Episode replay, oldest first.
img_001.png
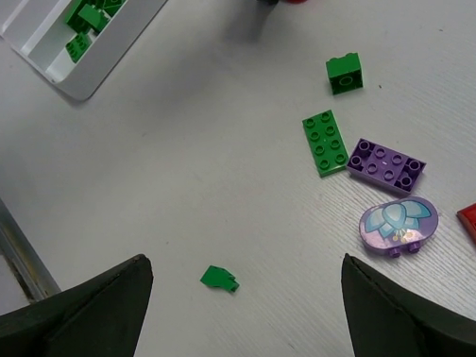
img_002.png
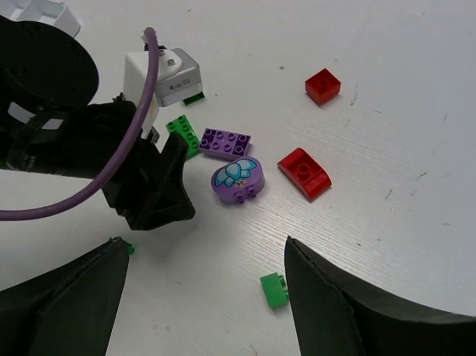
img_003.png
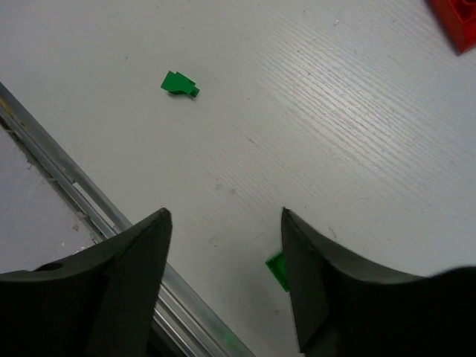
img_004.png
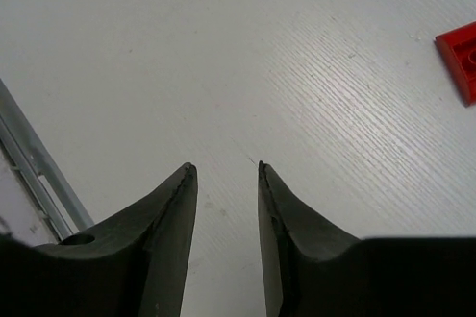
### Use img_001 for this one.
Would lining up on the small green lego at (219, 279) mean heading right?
No

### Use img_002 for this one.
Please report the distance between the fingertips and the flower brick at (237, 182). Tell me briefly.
The flower brick at (237, 182) is 24.6 cm away.

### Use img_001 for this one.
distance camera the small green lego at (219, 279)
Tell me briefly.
Roughly 36.1 cm from the viewpoint.

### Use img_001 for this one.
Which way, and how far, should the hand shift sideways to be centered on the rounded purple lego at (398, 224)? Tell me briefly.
Looks like 11.9 cm to the right.

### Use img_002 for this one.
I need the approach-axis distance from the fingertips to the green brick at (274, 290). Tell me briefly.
6.8 cm ahead.

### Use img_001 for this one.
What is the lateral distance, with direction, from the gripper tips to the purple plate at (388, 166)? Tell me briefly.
11.8 cm to the right or so.

